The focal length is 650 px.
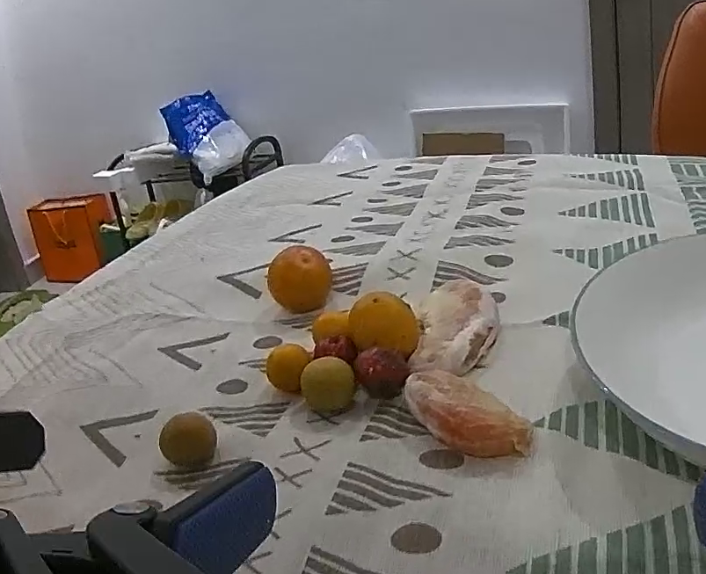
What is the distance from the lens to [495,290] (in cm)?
39.3

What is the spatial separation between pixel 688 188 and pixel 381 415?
34.8 cm

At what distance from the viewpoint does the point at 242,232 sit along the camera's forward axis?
1.896 ft

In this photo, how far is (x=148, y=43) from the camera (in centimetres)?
215.9

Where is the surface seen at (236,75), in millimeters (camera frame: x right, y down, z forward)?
(-403, -695, 2085)

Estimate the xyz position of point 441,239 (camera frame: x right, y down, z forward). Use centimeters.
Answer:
(6.3, -3.4, 46.6)

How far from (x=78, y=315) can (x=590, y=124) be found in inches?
62.43

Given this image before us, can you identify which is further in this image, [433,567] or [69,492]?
[69,492]

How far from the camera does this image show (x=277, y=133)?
2118mm

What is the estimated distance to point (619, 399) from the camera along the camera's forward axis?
225mm

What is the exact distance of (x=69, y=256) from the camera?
2546 millimetres

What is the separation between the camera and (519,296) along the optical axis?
38.0cm

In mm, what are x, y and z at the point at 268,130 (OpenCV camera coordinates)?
(-289, -513, 2124)

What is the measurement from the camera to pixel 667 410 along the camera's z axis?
256 millimetres

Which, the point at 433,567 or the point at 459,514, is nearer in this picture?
the point at 433,567

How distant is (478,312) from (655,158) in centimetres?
35.9

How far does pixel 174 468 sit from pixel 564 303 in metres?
0.23

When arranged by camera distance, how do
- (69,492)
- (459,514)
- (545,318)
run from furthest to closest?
(545,318)
(69,492)
(459,514)

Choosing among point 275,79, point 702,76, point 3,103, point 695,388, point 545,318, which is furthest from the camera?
point 3,103

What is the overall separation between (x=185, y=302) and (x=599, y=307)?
0.28 metres

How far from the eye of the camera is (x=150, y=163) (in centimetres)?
215.3

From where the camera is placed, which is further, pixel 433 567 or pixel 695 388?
pixel 695 388

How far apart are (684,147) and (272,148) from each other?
1.55 meters
